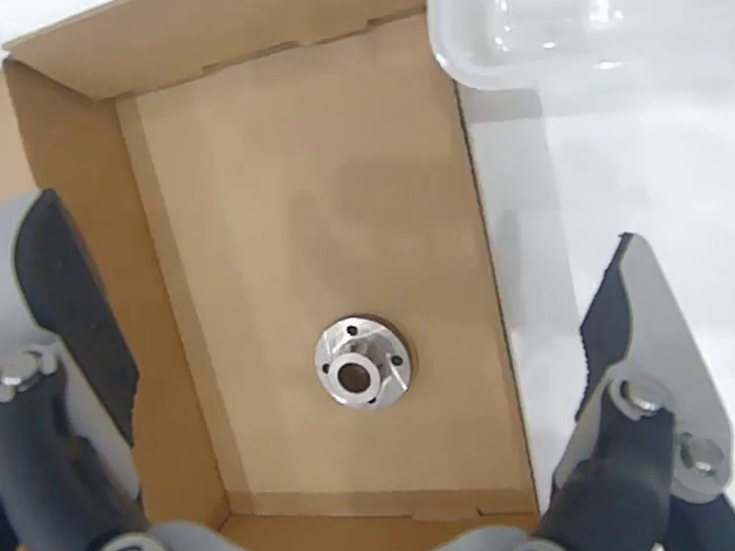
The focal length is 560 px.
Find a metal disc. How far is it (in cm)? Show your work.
Position in the image: (363, 360)
Edge pixels: (363, 317), (363, 408)
Size in pixels = 408 - 317 = 91 px
True size ≈ 4.8 cm
Distance from the camera = focal length × true size / size in pixels = 560 × 4.8 / 91 = 29.5 cm
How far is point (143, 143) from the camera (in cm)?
33.2
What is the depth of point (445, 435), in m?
0.306
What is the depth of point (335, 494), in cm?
33.5
